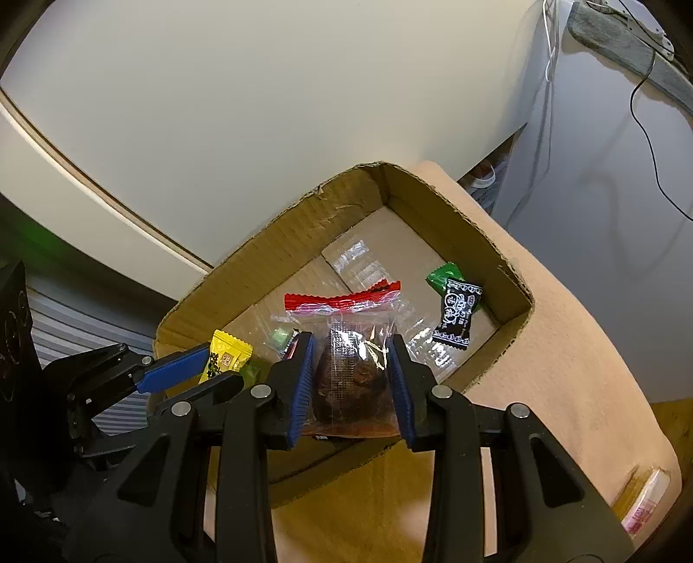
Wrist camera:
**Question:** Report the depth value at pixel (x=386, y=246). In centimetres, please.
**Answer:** Roughly 23.0cm.

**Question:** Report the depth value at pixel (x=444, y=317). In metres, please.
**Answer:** Approximately 0.187m.

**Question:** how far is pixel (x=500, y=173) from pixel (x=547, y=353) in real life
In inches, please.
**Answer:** They're about 22.1in apart.

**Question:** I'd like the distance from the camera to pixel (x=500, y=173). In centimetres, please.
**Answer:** About 56.6cm from the camera.

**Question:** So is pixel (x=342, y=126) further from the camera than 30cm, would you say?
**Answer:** No

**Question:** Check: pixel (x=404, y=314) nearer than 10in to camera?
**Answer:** Yes

